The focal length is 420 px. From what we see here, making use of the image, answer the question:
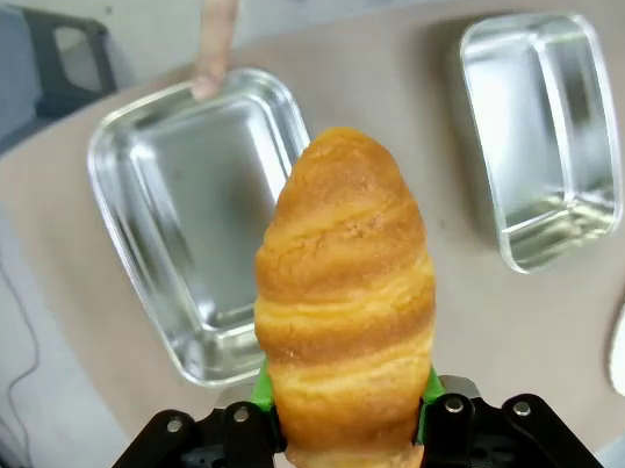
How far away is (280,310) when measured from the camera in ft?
0.354

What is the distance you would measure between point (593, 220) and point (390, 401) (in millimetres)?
297

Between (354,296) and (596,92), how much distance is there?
29.2 centimetres

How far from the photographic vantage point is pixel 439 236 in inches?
12.80

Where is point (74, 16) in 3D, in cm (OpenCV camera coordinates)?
(-68.8, -63.4, 97.3)

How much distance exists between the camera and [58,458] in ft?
4.368

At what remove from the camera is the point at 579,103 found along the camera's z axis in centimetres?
28.6

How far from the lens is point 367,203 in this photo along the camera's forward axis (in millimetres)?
103

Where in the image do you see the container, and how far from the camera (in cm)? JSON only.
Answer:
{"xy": [193, 216], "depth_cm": 29.3}

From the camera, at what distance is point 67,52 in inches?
37.02

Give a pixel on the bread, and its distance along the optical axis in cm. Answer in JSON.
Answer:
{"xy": [345, 297], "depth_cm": 10.3}

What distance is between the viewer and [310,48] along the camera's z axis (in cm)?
27.5

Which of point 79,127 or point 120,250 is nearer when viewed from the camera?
point 120,250

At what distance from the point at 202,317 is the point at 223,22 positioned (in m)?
0.206

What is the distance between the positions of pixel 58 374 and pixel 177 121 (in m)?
1.382

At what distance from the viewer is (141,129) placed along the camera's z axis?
0.259 metres

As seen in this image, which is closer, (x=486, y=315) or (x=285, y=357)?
(x=285, y=357)

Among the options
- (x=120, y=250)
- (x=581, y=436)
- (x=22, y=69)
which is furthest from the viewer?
(x=22, y=69)

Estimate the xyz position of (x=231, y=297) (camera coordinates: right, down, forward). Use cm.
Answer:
(-6.1, 4.8, 31.1)
